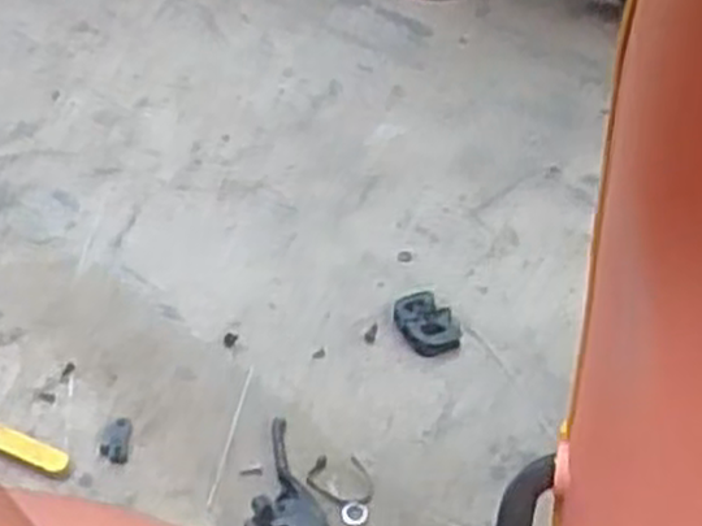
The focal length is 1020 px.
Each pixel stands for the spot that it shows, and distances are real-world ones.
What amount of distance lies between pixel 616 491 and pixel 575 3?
1.471 meters

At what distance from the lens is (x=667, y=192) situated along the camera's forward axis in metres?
0.446

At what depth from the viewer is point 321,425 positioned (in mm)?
1063

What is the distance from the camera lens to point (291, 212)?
134.5cm

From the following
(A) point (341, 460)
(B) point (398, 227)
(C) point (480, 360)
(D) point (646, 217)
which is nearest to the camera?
(D) point (646, 217)

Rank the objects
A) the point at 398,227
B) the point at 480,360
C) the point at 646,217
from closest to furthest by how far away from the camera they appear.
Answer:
the point at 646,217 → the point at 480,360 → the point at 398,227

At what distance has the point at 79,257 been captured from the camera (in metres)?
1.234

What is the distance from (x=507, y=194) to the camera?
1.379m

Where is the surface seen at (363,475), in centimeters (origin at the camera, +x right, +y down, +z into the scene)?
(1.2, 21.3, 102.4)

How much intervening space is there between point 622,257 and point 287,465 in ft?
2.033

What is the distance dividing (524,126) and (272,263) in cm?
46.5

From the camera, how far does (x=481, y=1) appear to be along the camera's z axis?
5.887 ft

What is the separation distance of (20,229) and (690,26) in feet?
3.344

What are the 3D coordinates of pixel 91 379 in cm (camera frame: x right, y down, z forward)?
(-27.5, 12.4, 108.9)

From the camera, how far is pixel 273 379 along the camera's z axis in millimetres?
1112

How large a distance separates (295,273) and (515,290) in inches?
10.56

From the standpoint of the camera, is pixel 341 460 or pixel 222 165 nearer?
pixel 341 460

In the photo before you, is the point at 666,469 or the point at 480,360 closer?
the point at 666,469

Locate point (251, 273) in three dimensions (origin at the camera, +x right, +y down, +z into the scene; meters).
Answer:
(-0.121, 0.013, 1.244)

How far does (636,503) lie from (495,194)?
0.900 meters

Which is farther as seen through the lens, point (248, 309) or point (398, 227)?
point (398, 227)

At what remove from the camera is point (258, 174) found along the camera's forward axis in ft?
4.587

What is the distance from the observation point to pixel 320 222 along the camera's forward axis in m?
1.342
